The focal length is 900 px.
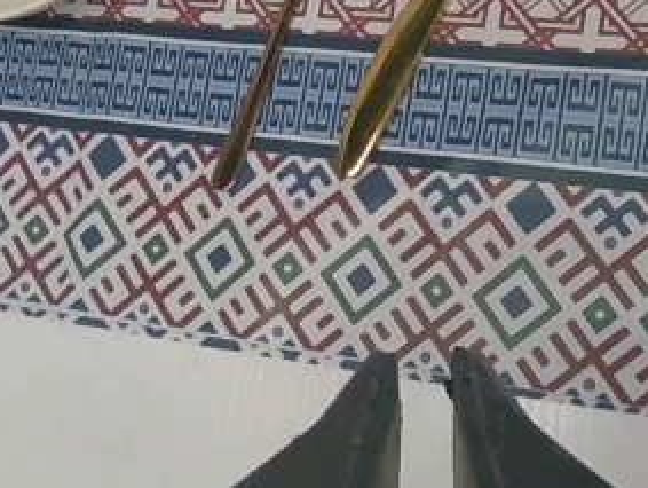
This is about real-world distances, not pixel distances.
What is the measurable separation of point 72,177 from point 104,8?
0.08m

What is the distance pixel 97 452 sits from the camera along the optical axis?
39.0 centimetres

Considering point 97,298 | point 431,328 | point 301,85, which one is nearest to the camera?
point 431,328

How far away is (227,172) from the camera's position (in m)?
0.38

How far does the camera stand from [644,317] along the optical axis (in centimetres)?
30.8

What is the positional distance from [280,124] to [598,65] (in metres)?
0.13

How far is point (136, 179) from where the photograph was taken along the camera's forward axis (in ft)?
1.30

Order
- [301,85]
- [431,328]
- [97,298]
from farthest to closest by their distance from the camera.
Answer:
[97,298]
[301,85]
[431,328]

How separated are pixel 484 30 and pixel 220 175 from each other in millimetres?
123

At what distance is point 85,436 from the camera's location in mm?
393

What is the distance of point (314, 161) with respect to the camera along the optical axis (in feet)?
1.20

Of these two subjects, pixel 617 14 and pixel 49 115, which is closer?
pixel 617 14

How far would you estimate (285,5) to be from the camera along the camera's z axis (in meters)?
0.38

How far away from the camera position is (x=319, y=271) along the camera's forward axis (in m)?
0.36

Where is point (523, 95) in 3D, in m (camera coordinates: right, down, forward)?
(0.076, -0.057, 0.334)

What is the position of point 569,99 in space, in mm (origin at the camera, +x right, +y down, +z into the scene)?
(92, -54, 327)

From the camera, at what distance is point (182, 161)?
1.277 ft

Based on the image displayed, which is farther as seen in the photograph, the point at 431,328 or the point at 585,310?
the point at 431,328

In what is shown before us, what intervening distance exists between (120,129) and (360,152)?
0.11 meters

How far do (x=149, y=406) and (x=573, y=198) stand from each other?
19.4 centimetres

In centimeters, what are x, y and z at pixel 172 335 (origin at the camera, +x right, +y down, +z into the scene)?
(-6.2, 3.8, 38.1)

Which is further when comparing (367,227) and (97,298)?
(97,298)

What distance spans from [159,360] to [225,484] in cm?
5.9
